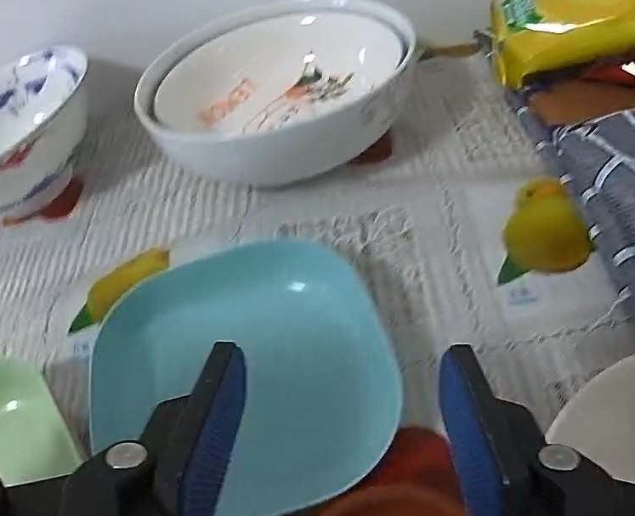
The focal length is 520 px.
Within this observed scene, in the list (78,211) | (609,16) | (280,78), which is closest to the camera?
(609,16)

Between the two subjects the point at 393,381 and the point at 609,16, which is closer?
the point at 393,381

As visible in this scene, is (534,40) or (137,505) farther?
(534,40)

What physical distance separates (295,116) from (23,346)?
0.815 feet

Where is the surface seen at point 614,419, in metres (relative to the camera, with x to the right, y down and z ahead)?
(0.107, 0.061, 0.163)

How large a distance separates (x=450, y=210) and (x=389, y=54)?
0.124 meters

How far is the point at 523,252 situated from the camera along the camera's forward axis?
0.274 metres

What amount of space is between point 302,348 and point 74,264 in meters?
0.181

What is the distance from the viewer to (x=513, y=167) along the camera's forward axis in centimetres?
31.9

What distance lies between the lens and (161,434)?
0.084 metres

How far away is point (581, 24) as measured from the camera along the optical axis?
300 millimetres

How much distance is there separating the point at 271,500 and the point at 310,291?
0.358 ft

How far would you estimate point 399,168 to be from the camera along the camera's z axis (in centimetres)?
33.6

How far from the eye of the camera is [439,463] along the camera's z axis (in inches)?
8.27

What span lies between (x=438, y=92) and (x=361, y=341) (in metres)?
0.235

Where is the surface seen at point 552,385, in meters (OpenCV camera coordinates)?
(0.109, 0.061, 0.221)

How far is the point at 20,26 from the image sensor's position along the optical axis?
0.393m

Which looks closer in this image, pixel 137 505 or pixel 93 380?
pixel 137 505

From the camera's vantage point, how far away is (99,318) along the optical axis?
0.943 ft

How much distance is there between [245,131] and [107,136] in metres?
0.151

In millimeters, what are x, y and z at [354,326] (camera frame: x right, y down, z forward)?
(17, 33, 248)

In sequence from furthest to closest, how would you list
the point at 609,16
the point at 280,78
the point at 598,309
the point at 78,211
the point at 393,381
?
1. the point at 280,78
2. the point at 78,211
3. the point at 609,16
4. the point at 598,309
5. the point at 393,381

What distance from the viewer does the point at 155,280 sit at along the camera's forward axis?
0.274m
